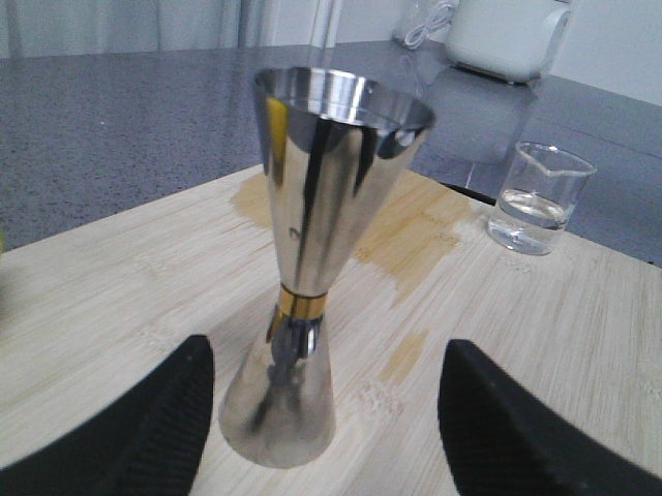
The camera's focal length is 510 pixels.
Q1. If this photo were rotated 90 degrees clockwise, would the wide cup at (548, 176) end up nearer the top or bottom?
A1. bottom

Q2. In a frame centered on the jigger with image x pointing right, is the x coordinate of the wide cup negative or positive?
A2. positive

Q3. Towing the jigger and the wide cup away from the lens together, is the jigger the trailing one?
A3. yes

Q4. For the jigger and the wide cup to be equally far from the camera by moving only the jigger, should the jigger go away from the camera or toward the camera?
A4. away from the camera

